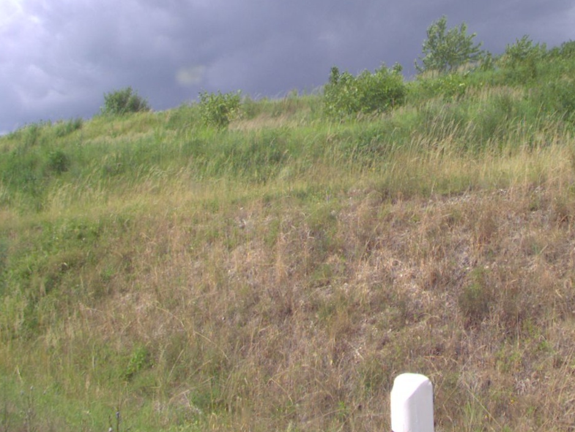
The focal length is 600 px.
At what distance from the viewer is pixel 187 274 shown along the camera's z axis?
811 cm

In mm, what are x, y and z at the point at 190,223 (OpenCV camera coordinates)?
(-1471, 102, 9397)

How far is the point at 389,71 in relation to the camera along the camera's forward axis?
70.9ft

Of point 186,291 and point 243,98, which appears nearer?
point 186,291

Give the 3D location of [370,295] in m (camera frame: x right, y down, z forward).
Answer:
(0.89, 0.81, 6.37)

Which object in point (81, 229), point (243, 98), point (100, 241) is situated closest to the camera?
point (100, 241)

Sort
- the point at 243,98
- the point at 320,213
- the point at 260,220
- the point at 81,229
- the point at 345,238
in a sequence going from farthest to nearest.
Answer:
the point at 243,98, the point at 81,229, the point at 260,220, the point at 320,213, the point at 345,238

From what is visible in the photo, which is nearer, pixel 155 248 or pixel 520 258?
pixel 520 258

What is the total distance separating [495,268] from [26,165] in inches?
883

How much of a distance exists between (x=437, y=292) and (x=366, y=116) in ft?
47.8

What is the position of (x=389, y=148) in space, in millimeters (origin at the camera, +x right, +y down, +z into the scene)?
(2657, -1666, 15305)

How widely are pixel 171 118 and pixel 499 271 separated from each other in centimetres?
2659

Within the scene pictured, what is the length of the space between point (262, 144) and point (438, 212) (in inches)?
433

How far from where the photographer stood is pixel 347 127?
1721 cm

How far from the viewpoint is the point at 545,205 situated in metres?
6.53

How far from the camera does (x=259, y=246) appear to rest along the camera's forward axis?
816 centimetres

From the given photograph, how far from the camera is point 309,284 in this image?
6.85 meters

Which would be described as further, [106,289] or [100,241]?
[100,241]

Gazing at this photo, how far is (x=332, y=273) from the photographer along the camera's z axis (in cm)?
689

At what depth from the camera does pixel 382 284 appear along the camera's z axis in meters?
6.52

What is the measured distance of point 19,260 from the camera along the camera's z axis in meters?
10.4

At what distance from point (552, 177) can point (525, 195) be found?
0.51 metres

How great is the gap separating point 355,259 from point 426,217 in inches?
37.3
